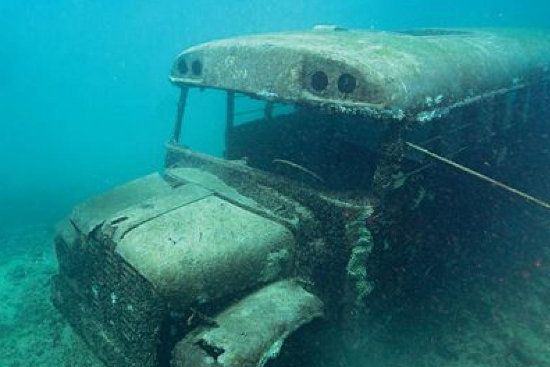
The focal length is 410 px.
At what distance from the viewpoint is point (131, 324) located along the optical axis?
316cm

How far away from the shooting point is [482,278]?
5.77 meters

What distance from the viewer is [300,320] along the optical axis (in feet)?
9.68

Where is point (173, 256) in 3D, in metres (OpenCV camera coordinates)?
(-0.78, 0.56, 3.08)

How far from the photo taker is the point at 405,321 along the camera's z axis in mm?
4657

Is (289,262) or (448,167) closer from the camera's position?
(289,262)

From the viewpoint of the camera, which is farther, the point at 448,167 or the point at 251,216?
the point at 448,167

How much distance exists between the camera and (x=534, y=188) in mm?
8139

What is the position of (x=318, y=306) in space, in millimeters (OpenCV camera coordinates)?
(322, 948, 3155)

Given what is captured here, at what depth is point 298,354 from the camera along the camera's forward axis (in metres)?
3.19

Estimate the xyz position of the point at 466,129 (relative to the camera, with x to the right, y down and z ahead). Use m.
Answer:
(2.11, -0.59, 4.78)

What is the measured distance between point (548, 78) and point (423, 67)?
392cm

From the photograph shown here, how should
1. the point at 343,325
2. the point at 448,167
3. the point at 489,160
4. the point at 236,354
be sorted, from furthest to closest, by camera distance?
the point at 489,160 → the point at 448,167 → the point at 343,325 → the point at 236,354

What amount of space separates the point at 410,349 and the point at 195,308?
2.62 meters

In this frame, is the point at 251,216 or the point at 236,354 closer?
the point at 236,354

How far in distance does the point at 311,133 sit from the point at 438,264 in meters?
2.23

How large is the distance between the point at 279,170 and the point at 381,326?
1.88 m

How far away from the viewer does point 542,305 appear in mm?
5467

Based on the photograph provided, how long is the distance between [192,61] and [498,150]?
4.29m

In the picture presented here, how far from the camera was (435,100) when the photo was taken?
3.64 m

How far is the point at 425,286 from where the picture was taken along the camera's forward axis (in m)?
4.86

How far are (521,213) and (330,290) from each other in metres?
5.48

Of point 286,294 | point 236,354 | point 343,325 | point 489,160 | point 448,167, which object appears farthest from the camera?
point 489,160
